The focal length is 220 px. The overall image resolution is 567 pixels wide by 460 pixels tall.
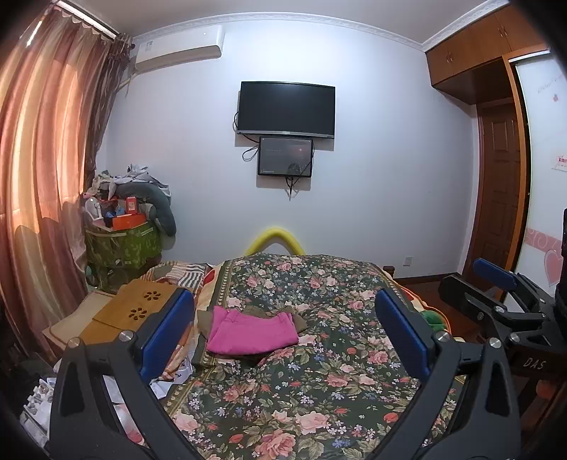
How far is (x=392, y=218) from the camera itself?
1.779 m

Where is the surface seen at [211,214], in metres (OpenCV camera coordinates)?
(-0.595, -0.105, 1.705)

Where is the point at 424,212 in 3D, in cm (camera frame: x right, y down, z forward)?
(133.6, -15.1, 178.2)

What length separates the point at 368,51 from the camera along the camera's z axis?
54.86 inches

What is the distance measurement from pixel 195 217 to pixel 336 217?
3.827ft

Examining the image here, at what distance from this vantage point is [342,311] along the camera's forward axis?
69.5 cm

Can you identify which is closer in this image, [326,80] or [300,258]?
[300,258]

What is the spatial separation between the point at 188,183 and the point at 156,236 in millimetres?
521

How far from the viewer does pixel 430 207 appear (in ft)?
5.817

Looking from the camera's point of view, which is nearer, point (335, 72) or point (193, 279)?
point (193, 279)

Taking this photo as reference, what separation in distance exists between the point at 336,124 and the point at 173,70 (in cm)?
154.1

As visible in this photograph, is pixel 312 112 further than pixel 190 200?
No

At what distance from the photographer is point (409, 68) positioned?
1430mm

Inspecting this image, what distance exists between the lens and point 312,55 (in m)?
1.408

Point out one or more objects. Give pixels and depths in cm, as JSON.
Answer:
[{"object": "dark television", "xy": [286, 108], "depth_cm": 145.7}, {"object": "pink pants", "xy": [252, 331], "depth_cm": 58.0}, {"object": "floral bedspread", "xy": [304, 396], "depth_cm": 32.4}, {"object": "wooden lap tray", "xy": [140, 306], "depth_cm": 67.9}, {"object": "smaller screen", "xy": [285, 156], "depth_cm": 154.4}]

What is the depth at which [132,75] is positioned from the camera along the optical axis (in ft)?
4.383

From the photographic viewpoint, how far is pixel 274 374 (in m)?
0.399

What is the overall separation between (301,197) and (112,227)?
1476 mm
